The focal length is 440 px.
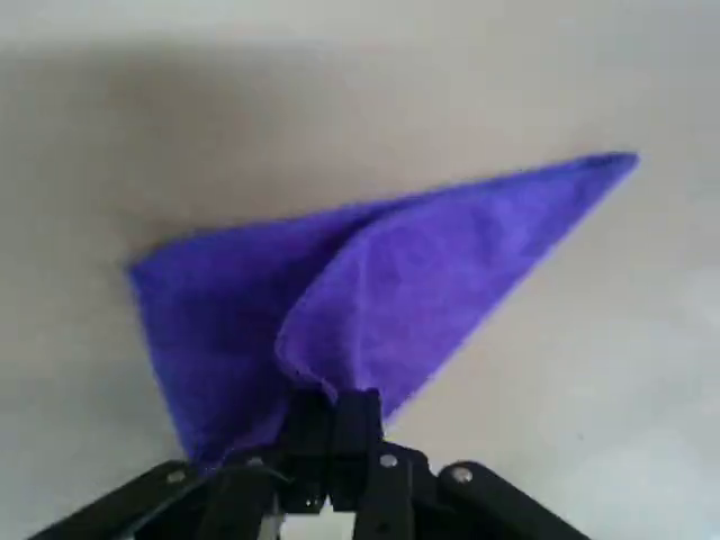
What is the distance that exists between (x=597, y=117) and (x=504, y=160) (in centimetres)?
6.1

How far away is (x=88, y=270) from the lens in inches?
7.67

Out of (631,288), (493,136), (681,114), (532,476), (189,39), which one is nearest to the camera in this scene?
(189,39)

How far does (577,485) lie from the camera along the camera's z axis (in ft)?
1.56

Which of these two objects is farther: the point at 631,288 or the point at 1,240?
the point at 631,288

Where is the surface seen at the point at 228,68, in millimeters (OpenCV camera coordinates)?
(-54, -83, 174)

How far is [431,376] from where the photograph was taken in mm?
300

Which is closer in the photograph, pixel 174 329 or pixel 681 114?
pixel 174 329

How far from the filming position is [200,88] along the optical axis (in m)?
0.17

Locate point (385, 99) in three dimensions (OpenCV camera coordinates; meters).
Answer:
(0.010, -0.081, 0.201)

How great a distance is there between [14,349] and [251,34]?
179mm

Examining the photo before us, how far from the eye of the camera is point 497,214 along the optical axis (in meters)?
0.24

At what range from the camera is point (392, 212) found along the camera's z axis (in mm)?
227

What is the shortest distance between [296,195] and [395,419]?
0.19 m

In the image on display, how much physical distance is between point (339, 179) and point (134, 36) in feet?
0.33

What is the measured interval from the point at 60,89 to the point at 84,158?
26mm

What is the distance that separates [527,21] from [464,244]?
11.4cm

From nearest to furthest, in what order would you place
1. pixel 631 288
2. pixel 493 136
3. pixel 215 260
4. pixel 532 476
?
pixel 215 260, pixel 493 136, pixel 631 288, pixel 532 476

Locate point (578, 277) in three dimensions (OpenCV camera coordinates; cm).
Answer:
(15.2, 0.2, 30.6)

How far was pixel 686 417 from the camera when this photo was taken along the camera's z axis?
1.579 ft

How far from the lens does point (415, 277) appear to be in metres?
0.25

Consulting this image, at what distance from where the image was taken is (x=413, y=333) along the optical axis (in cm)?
27.6

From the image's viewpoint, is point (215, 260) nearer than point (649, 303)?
Yes
